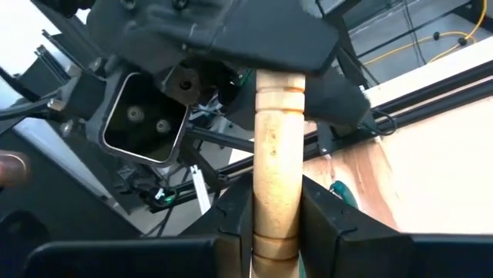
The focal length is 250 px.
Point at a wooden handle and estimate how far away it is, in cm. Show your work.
Pixel: (275, 231)
Edges: (254, 173), (302, 175)
Size in pixels = √((302 − 254)² + (175 − 173)²) = 48 px
Actual size ≈ 1.7 cm
Depth = focal length × actual size ÷ size in pixels = 250 × 1.7 ÷ 48 = 8.9 cm
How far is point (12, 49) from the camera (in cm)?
225.7
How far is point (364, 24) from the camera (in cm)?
304.5
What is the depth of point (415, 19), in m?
2.543
